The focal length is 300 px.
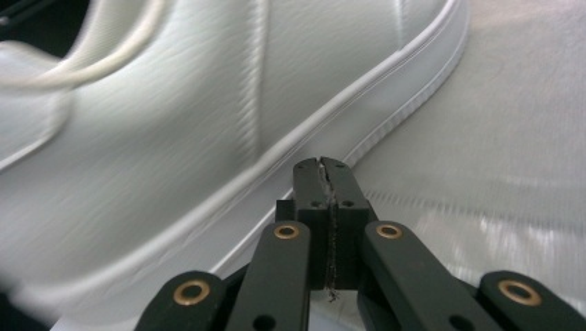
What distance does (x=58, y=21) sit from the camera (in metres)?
0.957

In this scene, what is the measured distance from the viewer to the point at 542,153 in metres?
0.103

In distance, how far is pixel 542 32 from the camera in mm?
138

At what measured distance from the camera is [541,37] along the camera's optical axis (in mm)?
136

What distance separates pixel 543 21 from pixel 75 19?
126.9 cm

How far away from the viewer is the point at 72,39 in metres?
0.999

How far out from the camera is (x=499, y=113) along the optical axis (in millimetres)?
122

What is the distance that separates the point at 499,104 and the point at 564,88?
21 millimetres

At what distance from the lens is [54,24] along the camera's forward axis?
0.949 metres

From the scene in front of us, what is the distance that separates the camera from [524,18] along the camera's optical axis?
0.492ft

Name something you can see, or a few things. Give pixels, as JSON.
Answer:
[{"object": "mesh shelf", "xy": [513, 131]}]

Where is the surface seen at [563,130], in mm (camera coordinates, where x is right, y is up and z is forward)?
(94, 12, 104)

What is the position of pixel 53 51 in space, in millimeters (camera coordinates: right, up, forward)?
(-769, 365, 958)

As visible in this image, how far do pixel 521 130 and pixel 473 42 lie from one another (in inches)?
2.78

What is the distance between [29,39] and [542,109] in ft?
4.070
